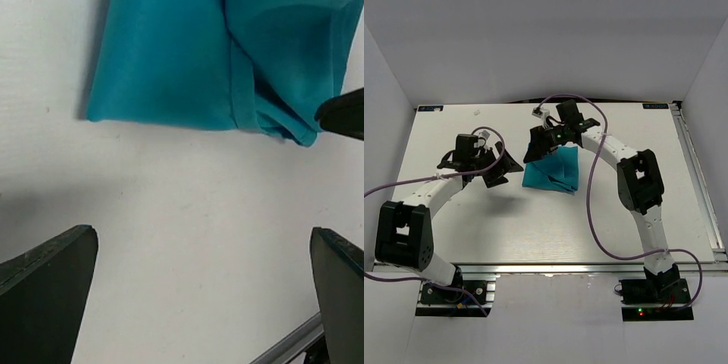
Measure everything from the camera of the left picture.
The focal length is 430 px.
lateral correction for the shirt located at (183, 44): left
